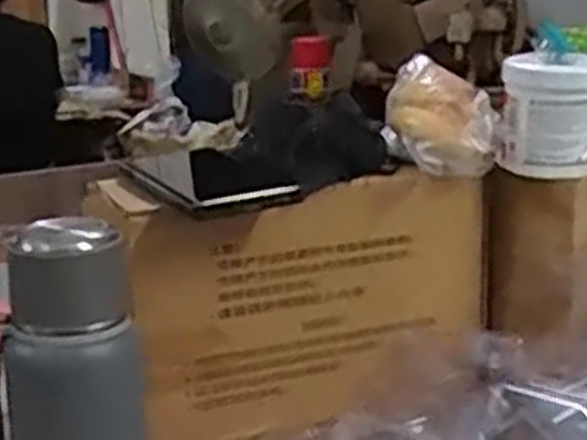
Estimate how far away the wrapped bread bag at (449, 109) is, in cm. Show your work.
Edge pixels: (427, 56), (427, 173)
True size ≈ 8.4 cm
Size in the image = 173 - 56 = 117 px
Focal length ≈ 980 px
Distance from the camera = focal length * true size / size in the image = 980 * 8.4 / 117 = 70.4 cm
